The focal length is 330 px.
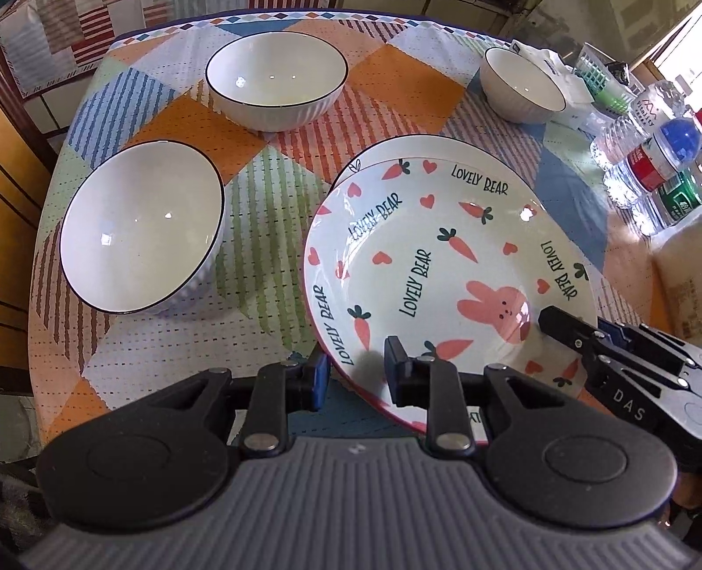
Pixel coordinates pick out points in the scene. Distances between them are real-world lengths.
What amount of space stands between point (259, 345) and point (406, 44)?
1.367 feet

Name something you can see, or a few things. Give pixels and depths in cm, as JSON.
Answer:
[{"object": "bear plate", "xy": [443, 281], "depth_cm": 20.1}, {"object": "patchwork tablecloth", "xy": [272, 272], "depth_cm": 22.8}]

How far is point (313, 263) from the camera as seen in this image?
166 millimetres

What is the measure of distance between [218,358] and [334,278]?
0.098 m

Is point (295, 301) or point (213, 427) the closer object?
point (213, 427)

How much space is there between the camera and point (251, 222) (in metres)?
0.238

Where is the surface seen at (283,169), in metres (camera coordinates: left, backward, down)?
(0.059, -0.259, -0.084)

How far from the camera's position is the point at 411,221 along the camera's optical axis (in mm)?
215

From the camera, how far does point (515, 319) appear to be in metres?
0.197

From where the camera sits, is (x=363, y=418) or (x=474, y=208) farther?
(x=474, y=208)

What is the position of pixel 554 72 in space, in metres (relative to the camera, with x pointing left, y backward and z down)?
(-0.293, -0.346, -0.291)

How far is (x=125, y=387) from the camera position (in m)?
0.177

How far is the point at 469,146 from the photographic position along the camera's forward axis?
0.225m

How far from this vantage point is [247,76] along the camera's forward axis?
249 millimetres

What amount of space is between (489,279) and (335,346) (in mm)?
120

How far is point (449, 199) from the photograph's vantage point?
22.5cm

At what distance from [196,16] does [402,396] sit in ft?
4.149

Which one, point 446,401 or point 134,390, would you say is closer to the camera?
point 446,401
